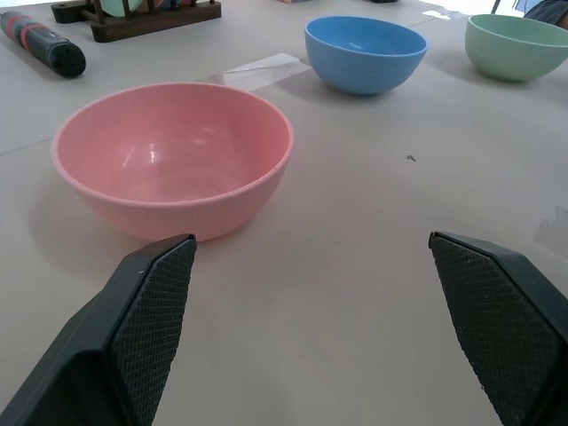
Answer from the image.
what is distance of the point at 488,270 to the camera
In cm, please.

7.5 centimetres from the camera.

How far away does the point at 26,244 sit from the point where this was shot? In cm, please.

It's roughly 21.5 centimetres from the lens.

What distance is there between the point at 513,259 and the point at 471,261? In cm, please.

That's roughly 0.9 centimetres.

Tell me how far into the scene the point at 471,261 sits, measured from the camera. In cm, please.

Somewhere near 8.1 centimetres.

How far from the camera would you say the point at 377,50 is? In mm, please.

Estimated at 428 millimetres.

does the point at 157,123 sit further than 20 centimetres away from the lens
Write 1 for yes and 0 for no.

1

